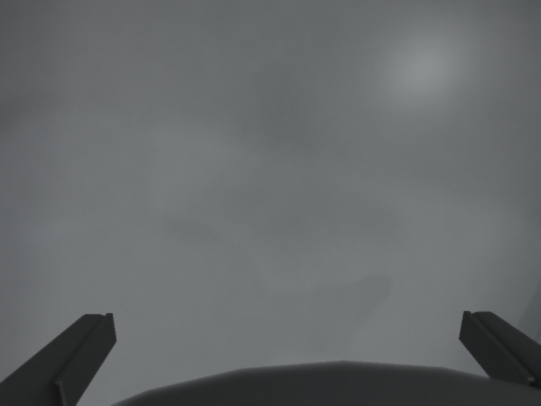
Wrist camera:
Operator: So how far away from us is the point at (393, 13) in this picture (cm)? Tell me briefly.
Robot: Relative to the camera, the point at (393, 13) sits at a depth of 10.8 cm.
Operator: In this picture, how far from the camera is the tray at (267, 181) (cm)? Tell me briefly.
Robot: The camera sees the tray at (267, 181) at a depth of 12.3 cm.
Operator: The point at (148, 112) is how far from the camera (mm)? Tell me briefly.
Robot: The point at (148, 112) lies at roughly 118 mm from the camera.
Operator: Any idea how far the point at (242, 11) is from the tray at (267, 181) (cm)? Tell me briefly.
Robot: The Euclidean distance from the point at (242, 11) to the tray at (267, 181) measures 5.6 cm.
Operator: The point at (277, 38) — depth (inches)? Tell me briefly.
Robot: In this image, the depth of the point at (277, 38) is roughly 4.4 in.
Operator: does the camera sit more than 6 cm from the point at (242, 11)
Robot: yes
